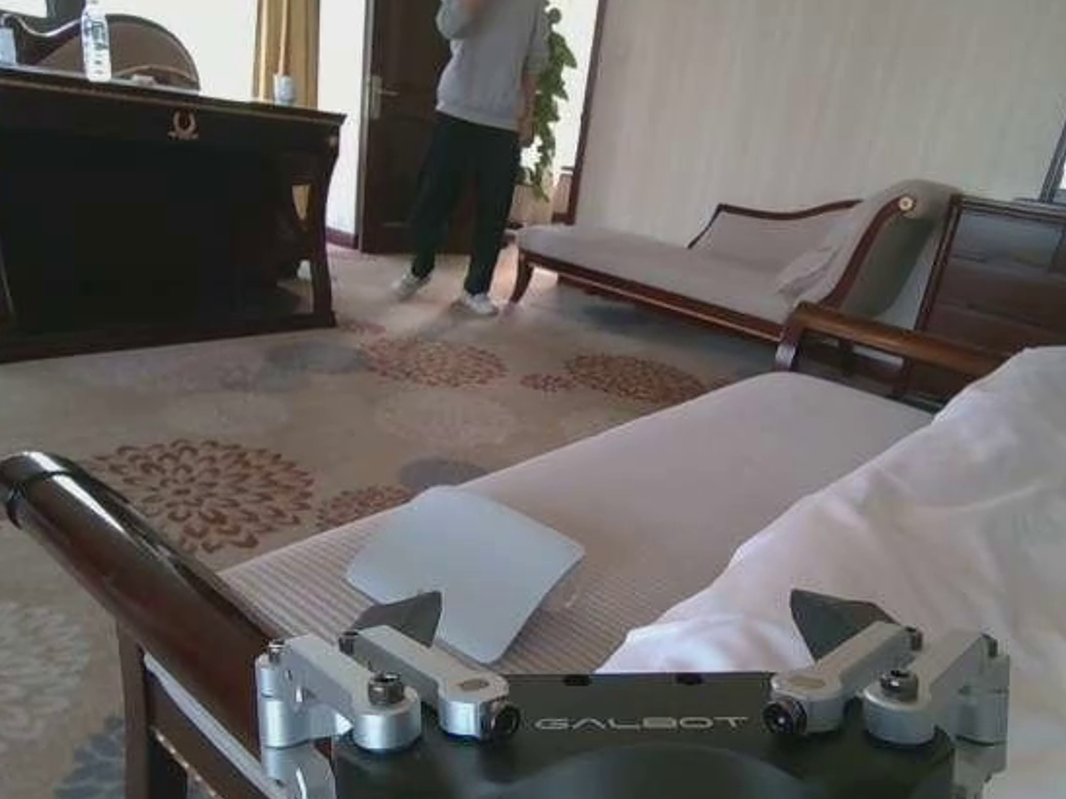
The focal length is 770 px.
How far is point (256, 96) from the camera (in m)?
4.46
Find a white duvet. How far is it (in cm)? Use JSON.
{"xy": [1029, 519], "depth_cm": 66.3}
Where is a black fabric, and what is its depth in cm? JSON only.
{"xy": [466, 152], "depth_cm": 345.2}
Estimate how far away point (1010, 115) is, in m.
3.09
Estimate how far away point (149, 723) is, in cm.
70.6
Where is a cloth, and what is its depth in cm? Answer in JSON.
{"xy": [501, 49], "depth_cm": 325.2}
